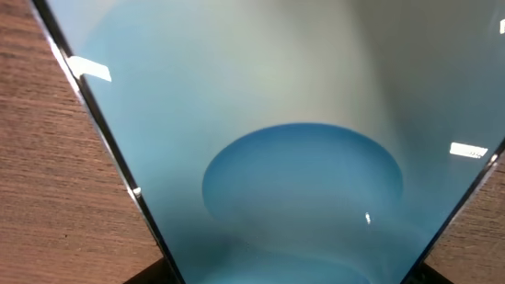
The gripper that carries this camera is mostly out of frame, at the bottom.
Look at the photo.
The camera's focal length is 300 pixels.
gripper lateral delta to the phone = 0.004 metres right.
hand-cam up/down offset from the tool axis to the phone = 0.055 metres up.
the phone depth (from camera) = 0.056 metres.
